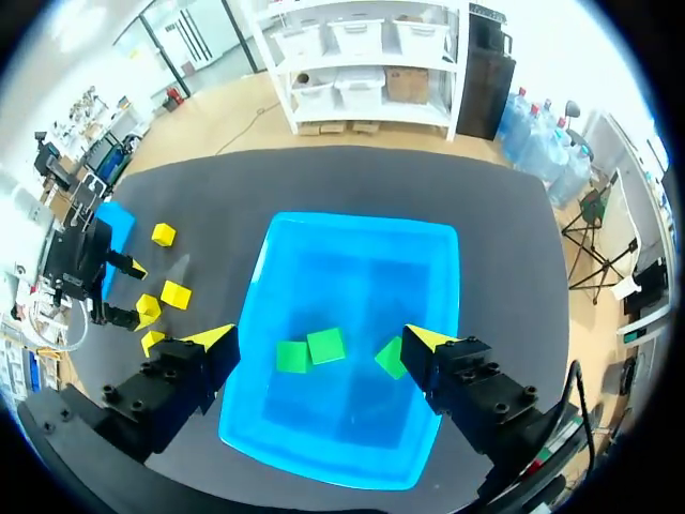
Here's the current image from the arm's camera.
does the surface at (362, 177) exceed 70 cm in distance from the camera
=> no
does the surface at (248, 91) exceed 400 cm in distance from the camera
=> no
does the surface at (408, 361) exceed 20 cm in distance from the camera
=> no
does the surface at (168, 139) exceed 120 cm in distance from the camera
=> yes
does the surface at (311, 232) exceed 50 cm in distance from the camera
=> no
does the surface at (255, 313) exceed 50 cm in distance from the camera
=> no
